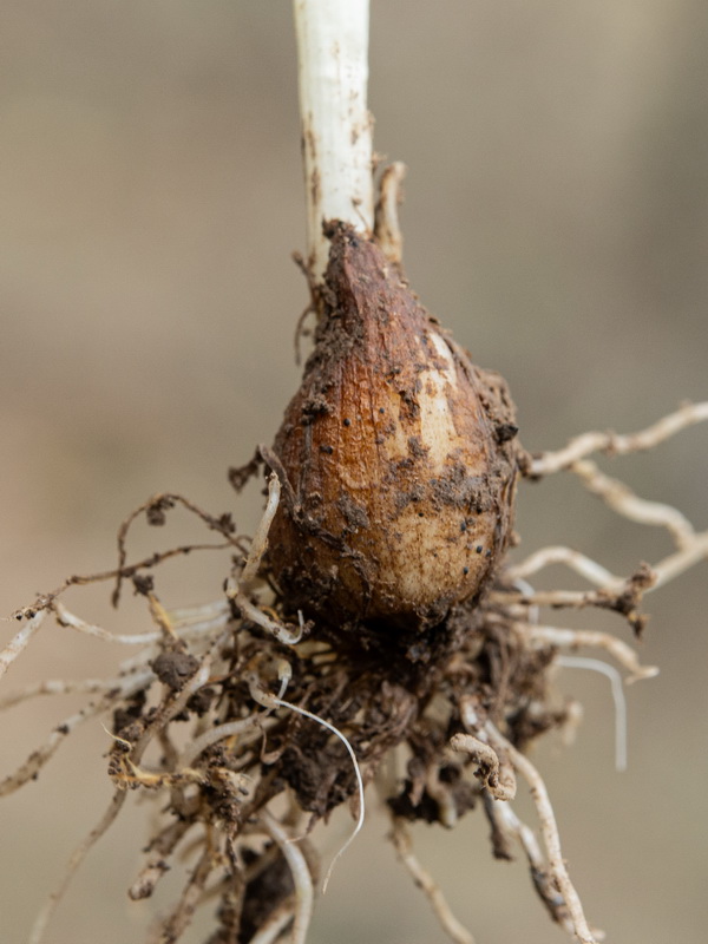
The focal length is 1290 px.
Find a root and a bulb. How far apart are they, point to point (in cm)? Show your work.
Root: pixel (253, 570), depth ≈ 11.8 cm
Bulb: pixel (389, 457), depth ≈ 11.5 cm
Offset across the image ≈ 1.6 cm
Depth offset = 11.8 - 11.5 = 0.3 cm
Total distance = √(offset across the image² + depth offset²) = √(1.6² + 0.3²) = 1.6 cm
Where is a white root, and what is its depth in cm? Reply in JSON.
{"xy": [302, 712], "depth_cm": 11.6}
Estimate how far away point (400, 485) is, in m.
0.114
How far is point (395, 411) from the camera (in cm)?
11.5
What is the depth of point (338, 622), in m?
0.120
